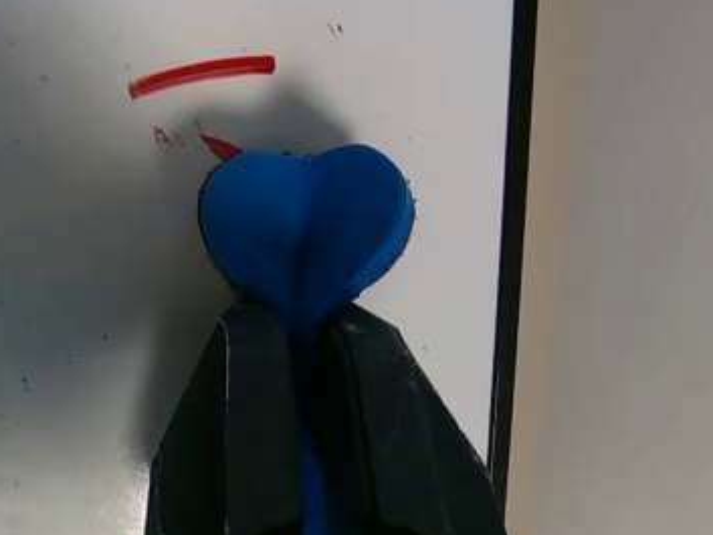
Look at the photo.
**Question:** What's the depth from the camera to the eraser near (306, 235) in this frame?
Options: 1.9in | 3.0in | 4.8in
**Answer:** 4.8in

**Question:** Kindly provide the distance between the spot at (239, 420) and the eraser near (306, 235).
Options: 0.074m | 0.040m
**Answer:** 0.040m

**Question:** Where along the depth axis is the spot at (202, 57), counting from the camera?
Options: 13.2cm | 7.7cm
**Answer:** 13.2cm

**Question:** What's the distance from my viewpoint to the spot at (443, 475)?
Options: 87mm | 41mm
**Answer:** 87mm

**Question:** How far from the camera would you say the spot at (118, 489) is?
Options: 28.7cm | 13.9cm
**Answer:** 13.9cm

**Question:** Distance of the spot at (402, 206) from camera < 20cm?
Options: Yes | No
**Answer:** Yes

